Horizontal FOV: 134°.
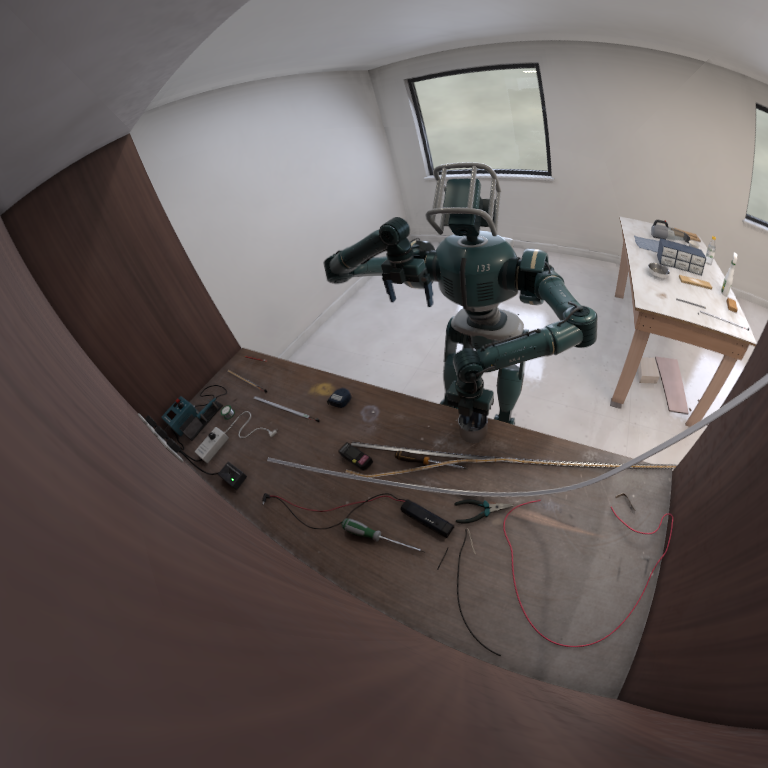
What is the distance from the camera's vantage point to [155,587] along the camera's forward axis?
7.3 centimetres

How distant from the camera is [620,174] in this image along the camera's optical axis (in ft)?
7.343

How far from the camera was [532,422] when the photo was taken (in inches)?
75.84

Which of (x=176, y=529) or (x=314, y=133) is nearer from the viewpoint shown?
(x=176, y=529)

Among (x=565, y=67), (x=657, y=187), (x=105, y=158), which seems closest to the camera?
(x=105, y=158)

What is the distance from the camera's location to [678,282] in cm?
133.2

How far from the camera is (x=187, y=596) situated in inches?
3.40

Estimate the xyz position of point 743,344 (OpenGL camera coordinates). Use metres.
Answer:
(1.891, 0.208, -0.958)

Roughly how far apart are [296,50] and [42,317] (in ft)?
8.012

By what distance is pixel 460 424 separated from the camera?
2.970ft

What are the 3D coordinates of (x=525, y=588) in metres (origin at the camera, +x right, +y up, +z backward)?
(0.308, -0.446, -0.571)

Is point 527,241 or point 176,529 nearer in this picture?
point 176,529

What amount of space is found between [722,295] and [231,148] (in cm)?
355.7

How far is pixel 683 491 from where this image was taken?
1.686 ft

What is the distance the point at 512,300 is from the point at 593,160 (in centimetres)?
184.9

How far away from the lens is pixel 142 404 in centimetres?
113.7

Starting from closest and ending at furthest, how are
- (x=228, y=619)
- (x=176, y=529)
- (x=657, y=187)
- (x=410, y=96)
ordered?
(x=228, y=619) < (x=176, y=529) < (x=657, y=187) < (x=410, y=96)

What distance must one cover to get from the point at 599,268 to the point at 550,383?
196.6 cm

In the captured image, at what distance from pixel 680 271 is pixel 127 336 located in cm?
299.7

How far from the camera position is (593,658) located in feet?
1.335

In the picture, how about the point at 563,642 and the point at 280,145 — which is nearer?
the point at 563,642

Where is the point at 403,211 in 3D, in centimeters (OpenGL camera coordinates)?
(26.5, 234.1, -402.1)

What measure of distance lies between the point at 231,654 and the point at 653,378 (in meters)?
2.630
